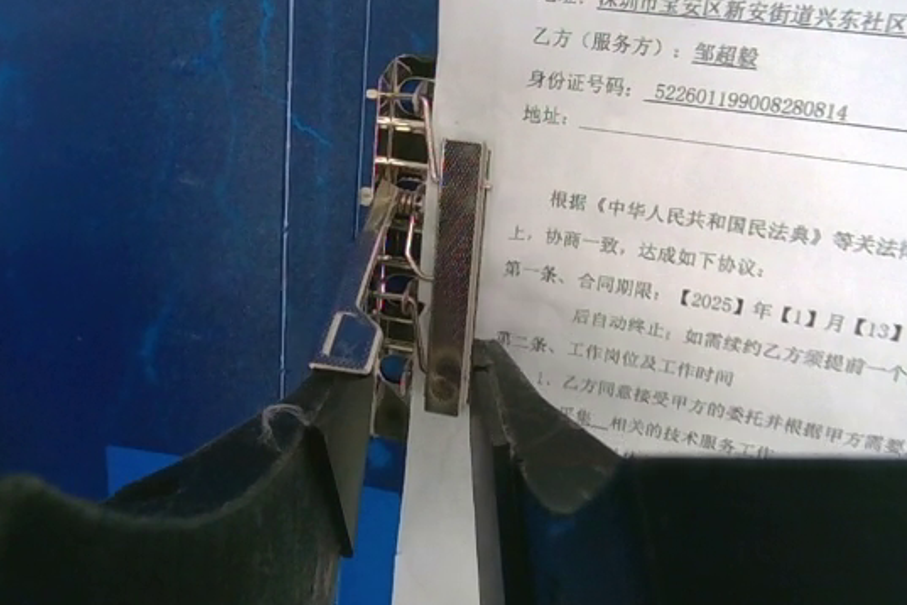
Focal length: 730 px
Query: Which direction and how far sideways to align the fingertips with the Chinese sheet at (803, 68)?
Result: Should be 8.0 cm to the right.
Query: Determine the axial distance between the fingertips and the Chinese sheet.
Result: I'd say 4.5 cm.
